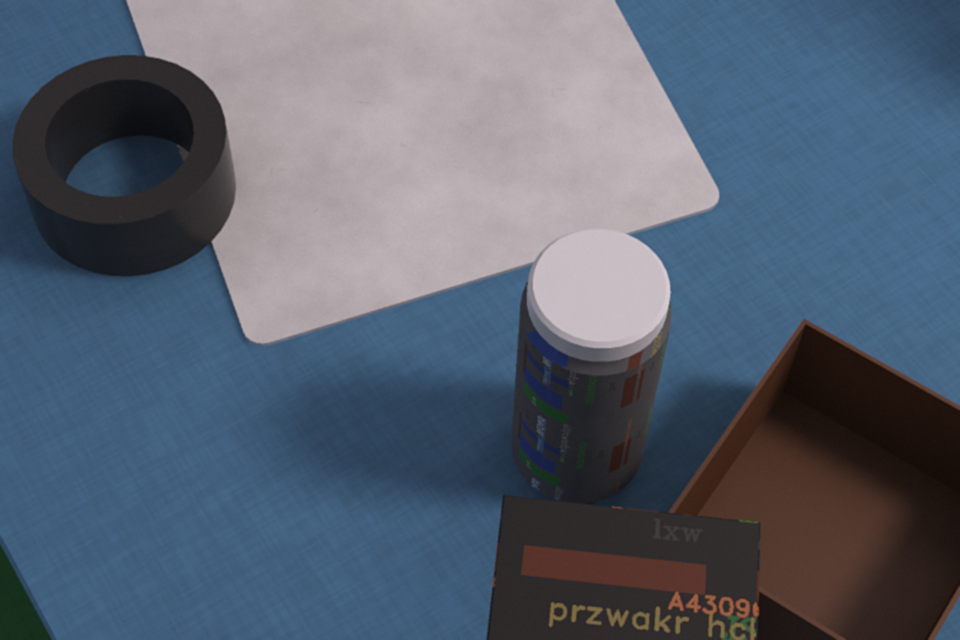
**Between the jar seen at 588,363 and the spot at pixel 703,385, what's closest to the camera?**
jar seen at 588,363

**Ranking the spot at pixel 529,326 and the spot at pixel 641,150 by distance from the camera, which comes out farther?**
spot at pixel 641,150

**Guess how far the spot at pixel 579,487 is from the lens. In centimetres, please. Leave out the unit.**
80.9

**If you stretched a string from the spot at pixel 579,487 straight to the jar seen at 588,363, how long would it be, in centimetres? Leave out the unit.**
11.0

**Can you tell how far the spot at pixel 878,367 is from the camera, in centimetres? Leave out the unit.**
79.7

